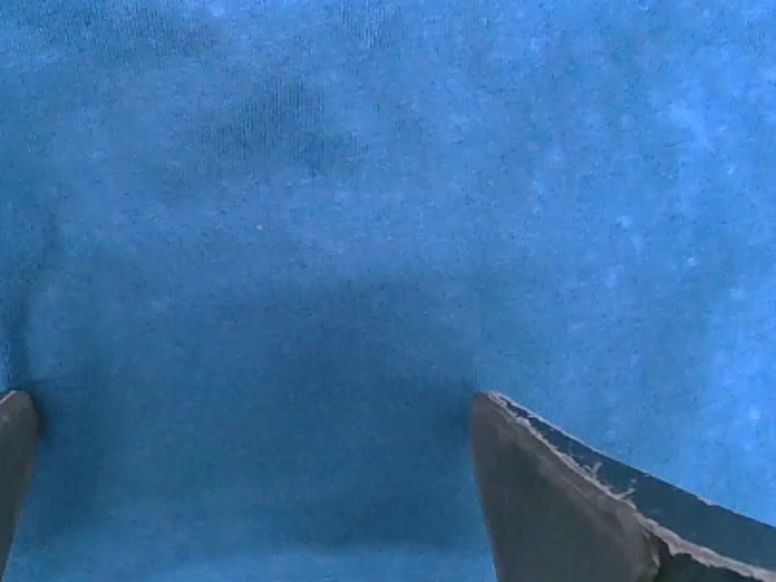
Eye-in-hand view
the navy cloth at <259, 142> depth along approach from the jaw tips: 3 cm
